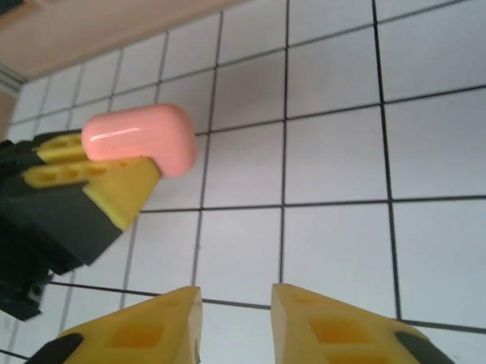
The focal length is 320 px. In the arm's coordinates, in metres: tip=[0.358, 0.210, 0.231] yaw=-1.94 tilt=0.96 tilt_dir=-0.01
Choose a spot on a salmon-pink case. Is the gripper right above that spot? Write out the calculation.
Salmon-pink case: pixel (137, 141)
Spot straight below the gripper: (351, 313)
Gap right in the picture: about -0.061 m
Gap up in the picture: about 0.080 m
Picture right, in the arm's axes = (cos(yaw), sin(yaw)) = (cos(-1.94), sin(-1.94)) = (-0.361, -0.933)
Picture up, in the arm's axes = (-sin(yaw), cos(yaw)) = (0.933, -0.361)
Move = gap right * picture right + gap up * picture up = -0.061 * (-0.361, -0.933) + 0.080 * (0.933, -0.361) = (0.097, 0.028) m
Goal = tip + move = (0.358, 0.210) + (0.097, 0.028) = (0.455, 0.238) m
Length of the move = sqrt(0.097^2 + 0.028^2) = 0.101 m
Lined up (within 0.02 m)? 0.101 >= 0.02, so no
